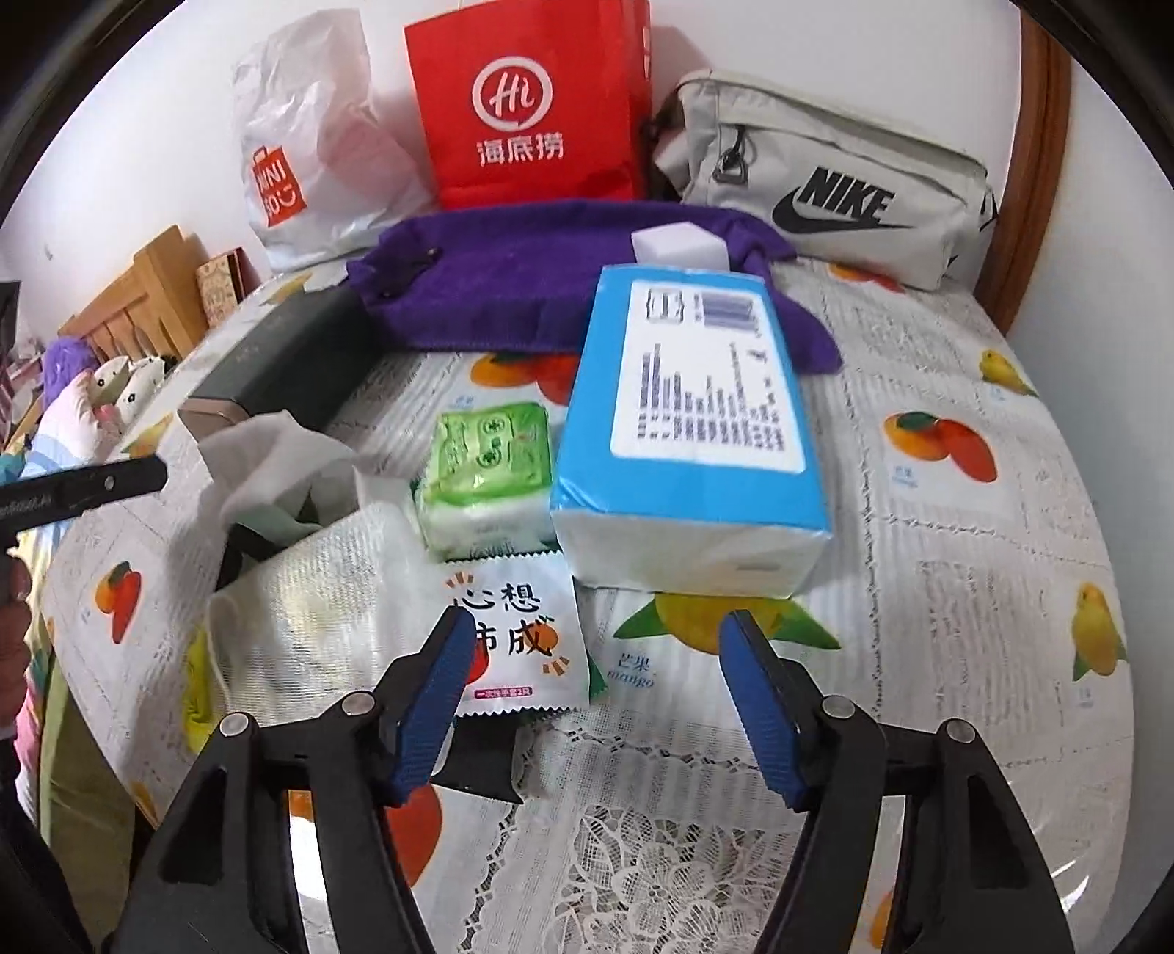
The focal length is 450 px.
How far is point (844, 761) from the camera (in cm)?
5.7
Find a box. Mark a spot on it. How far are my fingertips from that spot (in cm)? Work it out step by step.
Where the fingertips would meet: pixel (600, 623), depth ≈ 12.9 cm
Box: pixel (687, 472), depth ≈ 13.5 cm
Ahead = object depth - fingertip depth = 13.5 - 12.9 = 0.6 cm
Right of the fingertips ≈ 2.6 cm
Down from the fingertips ≈ -4.5 cm
Straight-line distance = √(ahead² + right² + down²) = √(0.6² + 2.6² + (-4.5)²) = 5.2 cm
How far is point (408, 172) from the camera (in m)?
0.386
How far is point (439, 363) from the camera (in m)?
0.269
